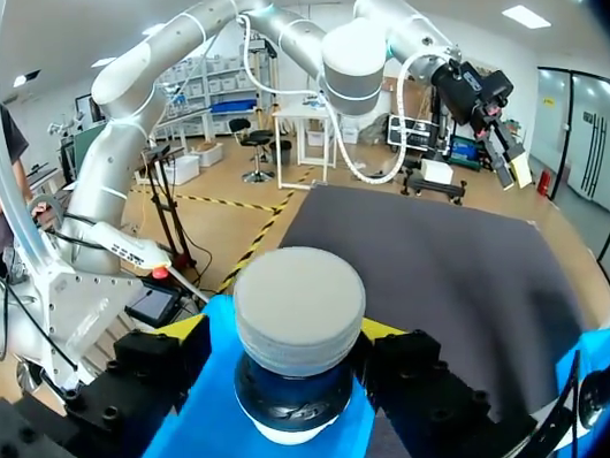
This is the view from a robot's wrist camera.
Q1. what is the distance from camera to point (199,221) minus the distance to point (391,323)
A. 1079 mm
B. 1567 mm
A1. B

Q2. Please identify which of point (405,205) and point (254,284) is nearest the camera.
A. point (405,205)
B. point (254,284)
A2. B

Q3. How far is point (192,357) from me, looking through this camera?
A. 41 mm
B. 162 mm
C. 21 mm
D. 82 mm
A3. D

